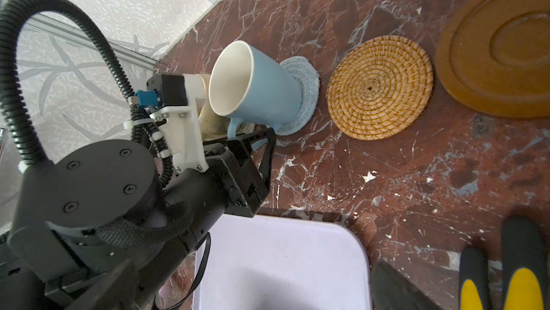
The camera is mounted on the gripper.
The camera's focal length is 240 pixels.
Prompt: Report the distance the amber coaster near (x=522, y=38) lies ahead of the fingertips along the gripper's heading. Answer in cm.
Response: 13 cm

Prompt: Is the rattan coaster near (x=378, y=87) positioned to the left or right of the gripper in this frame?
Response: Right

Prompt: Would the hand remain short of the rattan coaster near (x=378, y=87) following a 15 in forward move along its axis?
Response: No

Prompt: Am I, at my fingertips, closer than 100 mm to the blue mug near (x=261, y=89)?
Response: No

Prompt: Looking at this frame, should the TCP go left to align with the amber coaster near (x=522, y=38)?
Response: No

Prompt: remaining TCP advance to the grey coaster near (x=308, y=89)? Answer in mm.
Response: 248 mm

